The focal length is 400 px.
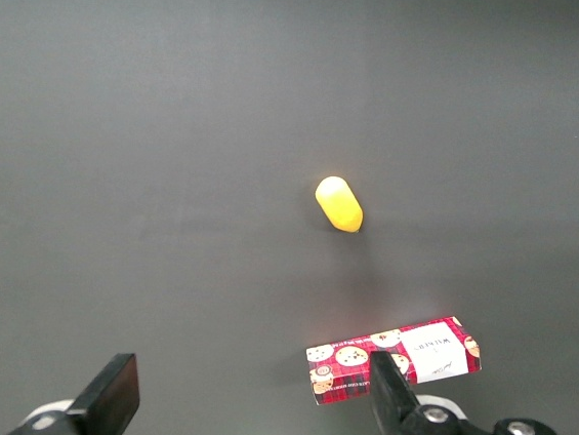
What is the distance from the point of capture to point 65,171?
22.23 inches

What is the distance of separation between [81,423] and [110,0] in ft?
1.861

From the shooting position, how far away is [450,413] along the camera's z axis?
9.9cm

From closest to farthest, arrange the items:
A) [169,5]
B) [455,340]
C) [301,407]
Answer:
1. [169,5]
2. [455,340]
3. [301,407]

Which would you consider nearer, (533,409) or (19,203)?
(19,203)

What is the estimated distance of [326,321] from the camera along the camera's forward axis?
61.6 cm

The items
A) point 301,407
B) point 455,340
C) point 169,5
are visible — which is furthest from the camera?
point 301,407

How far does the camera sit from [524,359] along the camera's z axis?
0.637 metres

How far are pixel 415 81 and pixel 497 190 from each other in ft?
0.652

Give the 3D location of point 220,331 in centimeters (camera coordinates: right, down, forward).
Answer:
(-10.8, 18.0, 61.7)

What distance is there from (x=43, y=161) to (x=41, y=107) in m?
0.075

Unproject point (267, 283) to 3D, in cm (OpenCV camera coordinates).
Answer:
(-3.3, 10.1, 60.4)

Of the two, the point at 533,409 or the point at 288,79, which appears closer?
the point at 288,79

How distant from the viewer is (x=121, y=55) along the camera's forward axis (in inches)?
21.00

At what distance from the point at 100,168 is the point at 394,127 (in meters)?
0.421

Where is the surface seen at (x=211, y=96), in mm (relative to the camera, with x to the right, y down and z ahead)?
(-107, -165, 547)

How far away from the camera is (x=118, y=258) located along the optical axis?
591 millimetres

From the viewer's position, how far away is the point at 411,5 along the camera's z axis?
531 millimetres

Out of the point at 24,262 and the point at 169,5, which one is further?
the point at 24,262

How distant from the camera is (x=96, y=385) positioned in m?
0.116

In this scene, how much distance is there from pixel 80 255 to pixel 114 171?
0.140 m

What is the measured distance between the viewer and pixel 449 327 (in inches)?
23.30

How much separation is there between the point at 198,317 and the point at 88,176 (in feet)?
0.868
